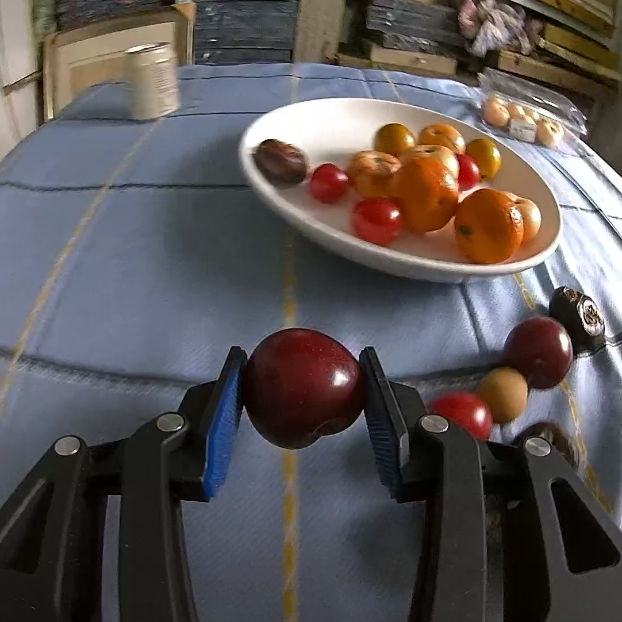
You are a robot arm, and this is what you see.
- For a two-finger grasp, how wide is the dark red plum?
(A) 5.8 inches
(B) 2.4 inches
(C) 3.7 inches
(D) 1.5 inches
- (D)
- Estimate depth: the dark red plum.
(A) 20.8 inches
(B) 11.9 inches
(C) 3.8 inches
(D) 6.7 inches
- (C)
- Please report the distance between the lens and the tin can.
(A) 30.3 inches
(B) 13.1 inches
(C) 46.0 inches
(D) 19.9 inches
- (B)
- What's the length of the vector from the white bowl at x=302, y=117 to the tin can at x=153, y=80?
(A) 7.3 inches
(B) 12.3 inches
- (A)
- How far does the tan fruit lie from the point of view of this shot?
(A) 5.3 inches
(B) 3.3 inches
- (A)
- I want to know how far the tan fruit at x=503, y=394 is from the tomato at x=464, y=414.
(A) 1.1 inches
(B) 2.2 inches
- (A)
